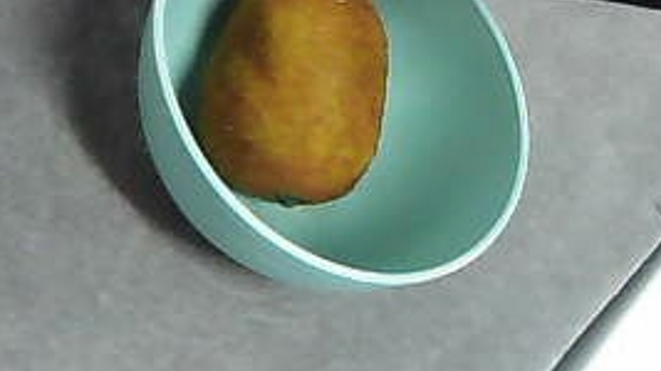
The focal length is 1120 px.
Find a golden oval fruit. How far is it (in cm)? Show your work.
Location: (293, 85)
Opposite edges: (199, 70), (384, 104)
Apparent span = sqrt((384 - 199)^2 + (104 - 70)^2) = 188 px
Physical span: about 5.6 cm
Depth = focal length * physical span / apparent span = 1120 * 5.6 / 188 = 33.4 cm
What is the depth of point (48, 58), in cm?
33.1
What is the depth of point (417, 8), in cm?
35.4
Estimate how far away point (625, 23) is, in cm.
46.5
